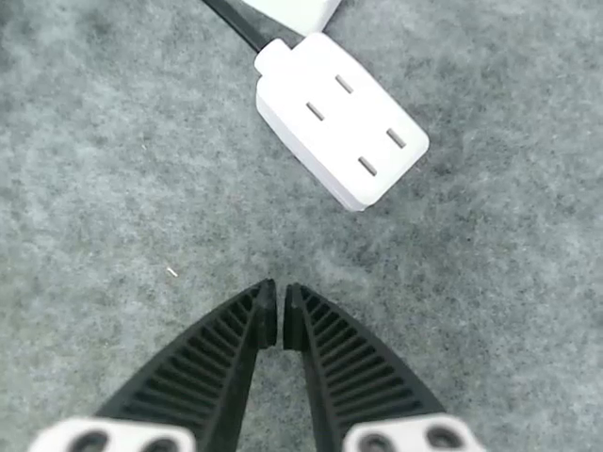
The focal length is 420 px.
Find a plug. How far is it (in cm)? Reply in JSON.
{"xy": [340, 122], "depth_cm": 12.7}
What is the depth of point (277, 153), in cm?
14.3
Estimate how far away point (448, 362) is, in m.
0.143
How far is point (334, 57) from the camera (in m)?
0.129
